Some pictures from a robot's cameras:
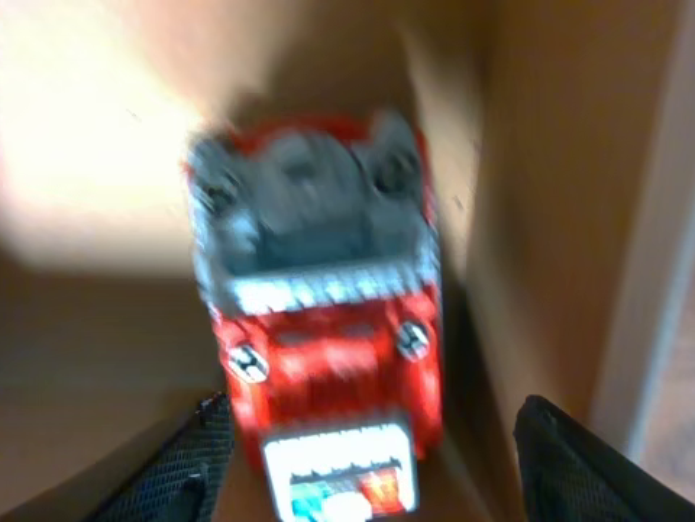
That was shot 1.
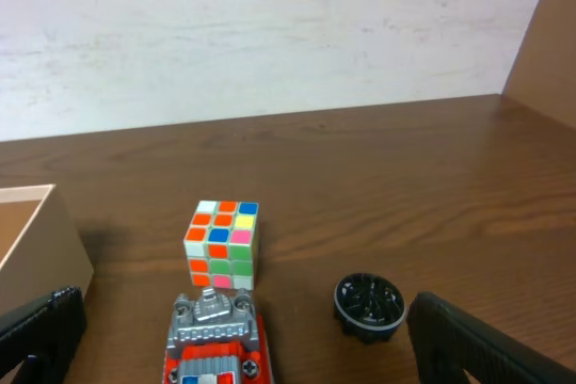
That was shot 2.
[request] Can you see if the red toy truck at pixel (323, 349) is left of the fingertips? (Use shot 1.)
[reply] Yes
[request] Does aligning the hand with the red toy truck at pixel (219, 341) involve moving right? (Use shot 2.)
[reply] No
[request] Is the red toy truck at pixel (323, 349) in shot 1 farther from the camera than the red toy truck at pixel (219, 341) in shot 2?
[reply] No
